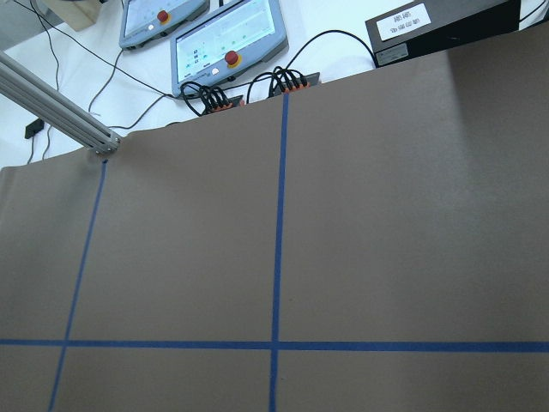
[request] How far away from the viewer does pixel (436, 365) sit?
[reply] 42.1 centimetres.
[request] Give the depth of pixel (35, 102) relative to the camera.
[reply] 67.5 centimetres.
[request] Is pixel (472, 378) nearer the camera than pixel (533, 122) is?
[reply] Yes.
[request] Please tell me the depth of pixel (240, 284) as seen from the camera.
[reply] 56.3 centimetres.
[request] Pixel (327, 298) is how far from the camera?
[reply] 50.1 centimetres.
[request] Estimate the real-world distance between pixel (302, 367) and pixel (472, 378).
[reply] 18.6 centimetres.
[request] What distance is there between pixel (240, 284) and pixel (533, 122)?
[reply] 42.8 centimetres.
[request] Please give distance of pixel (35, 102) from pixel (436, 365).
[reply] 72.3 centimetres.
